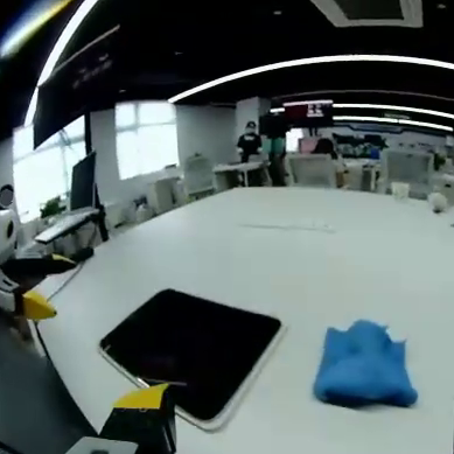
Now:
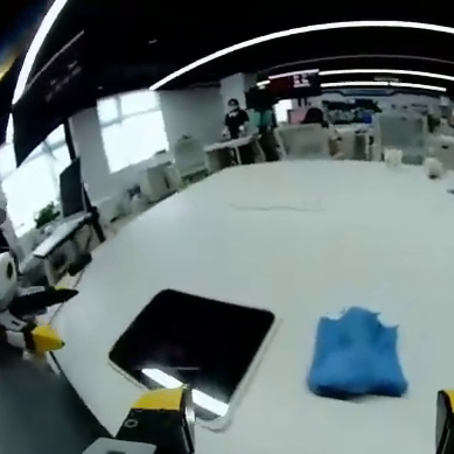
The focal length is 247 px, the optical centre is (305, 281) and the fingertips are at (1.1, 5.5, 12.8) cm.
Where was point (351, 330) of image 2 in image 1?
[361, 340]
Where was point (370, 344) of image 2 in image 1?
[380, 354]
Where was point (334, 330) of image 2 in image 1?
[342, 340]
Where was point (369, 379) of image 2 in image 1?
[379, 387]
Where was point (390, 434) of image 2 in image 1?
[399, 443]
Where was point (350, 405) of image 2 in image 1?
[358, 413]
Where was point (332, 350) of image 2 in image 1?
[340, 358]
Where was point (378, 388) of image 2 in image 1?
[388, 395]
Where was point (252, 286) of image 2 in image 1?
[258, 293]
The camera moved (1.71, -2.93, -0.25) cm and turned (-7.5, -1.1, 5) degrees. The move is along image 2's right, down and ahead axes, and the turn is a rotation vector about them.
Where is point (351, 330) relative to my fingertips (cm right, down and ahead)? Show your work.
In image 1: (361, 340)
Lens distortion: small
With the camera's turn undone = (361, 340) rotated by (7.5, 1.1, -5) degrees = (368, 302)
Shift in y = 302 - 330 = -28 px
Pixels from centre = 302 - 281 = 21 px
Depth = (focal length × move down - pixels from centre × move ahead) / shift = (247 × (-2.93) - 21 × (-0.25)) / (-28) = (-723.71 - (-5.25)) / (-28) = -718.46 / (-28) = 25.7 cm
Right of the camera ≈ 4.9 cm
Down from the camera ≈ 5.2 cm
Offset = (right, down, depth) - fingertips = (4.9, 5.2, 25.7) - (1.1, 5.5, 12.8) = (3.8, -0.3, 12.9) cm
Between the fingers? no
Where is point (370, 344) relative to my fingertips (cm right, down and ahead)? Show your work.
In image 1: (380, 354)
Lens distortion: small
With the camera's turn undone = (380, 354) rotated by (7.5, 1.1, -5) degrees = (388, 314)
Shift in y = 314 - 344 = -30 px
Pixels from centre = 314 - 281 = 33 px
Depth = (focal length × move down - pixels from centre × move ahead) / shift = (247 × (-2.93) - 33 × (-0.25)) / (-30) = (-723.71 - (-8.25)) / (-30) = -715.46 / (-30) = 23.8 cm
Right of the camera ≈ 6.6 cm
Down from the camera ≈ 6.4 cm
Offset = (right, down, depth) - fingertips = (6.6, 6.4, 23.8) - (1.1, 5.5, 12.8) = (5.5, 0.9, 11.0) cm
Between the fingers? no
